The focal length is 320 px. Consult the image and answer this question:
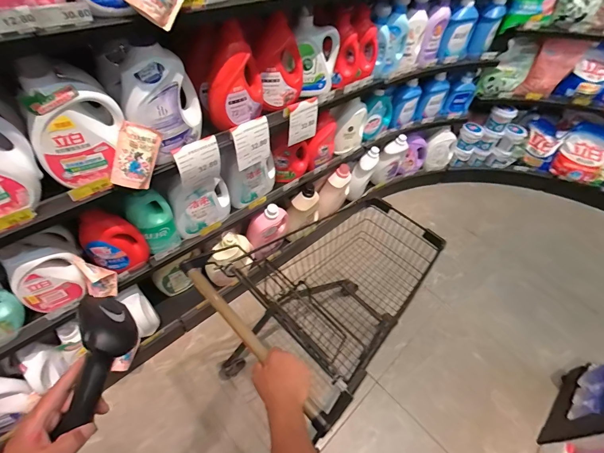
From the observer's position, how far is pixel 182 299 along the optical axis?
1392 mm

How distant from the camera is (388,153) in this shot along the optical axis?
1726 mm

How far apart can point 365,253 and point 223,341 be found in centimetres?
73.6

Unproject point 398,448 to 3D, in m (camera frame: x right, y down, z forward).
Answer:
(0.378, 0.865, 1.232)

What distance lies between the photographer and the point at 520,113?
6.464 feet

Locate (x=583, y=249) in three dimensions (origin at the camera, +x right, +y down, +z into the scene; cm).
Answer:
(154.8, 12.8, 173.8)

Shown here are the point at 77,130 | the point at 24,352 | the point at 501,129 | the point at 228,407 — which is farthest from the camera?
the point at 501,129

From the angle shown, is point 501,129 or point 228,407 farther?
point 501,129

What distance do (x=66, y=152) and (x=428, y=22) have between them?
138.2 centimetres

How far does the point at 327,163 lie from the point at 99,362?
1218 mm

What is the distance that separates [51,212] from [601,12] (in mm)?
2337

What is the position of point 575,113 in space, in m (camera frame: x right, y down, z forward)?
(1.587, -0.657, 1.834)

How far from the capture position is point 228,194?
1.194 metres

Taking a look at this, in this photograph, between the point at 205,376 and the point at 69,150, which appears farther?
the point at 205,376

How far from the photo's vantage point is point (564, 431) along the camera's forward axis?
1163 millimetres

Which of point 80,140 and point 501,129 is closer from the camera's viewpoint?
point 80,140

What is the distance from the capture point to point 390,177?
6.264ft

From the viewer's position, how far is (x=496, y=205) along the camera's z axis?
197.9cm

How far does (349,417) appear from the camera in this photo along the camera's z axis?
1272mm

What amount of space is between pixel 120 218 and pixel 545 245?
7.009ft

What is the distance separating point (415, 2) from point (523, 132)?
1168mm

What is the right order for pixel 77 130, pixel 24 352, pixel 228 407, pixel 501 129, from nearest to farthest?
1. pixel 77 130
2. pixel 24 352
3. pixel 228 407
4. pixel 501 129

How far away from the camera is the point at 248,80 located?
1.000 m
